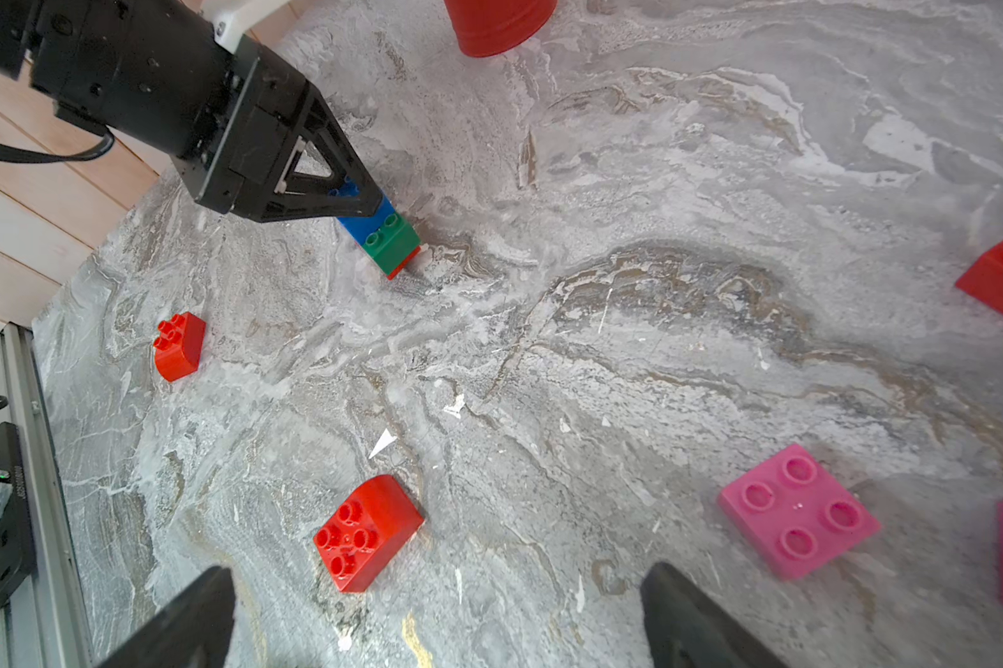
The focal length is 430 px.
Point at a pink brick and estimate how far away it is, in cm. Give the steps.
Pixel: (799, 517)
Edges: (755, 547), (836, 480)
Span in the image = sqrt((836 - 755)**2 + (547 - 480)**2) = 105 px
True span ~ 3.5 cm
Distance = focal length * true span / span in the image = 430 * 3.5 / 105 = 14.3 cm
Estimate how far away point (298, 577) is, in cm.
24.4
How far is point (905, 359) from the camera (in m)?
0.170
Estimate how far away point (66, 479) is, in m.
0.382
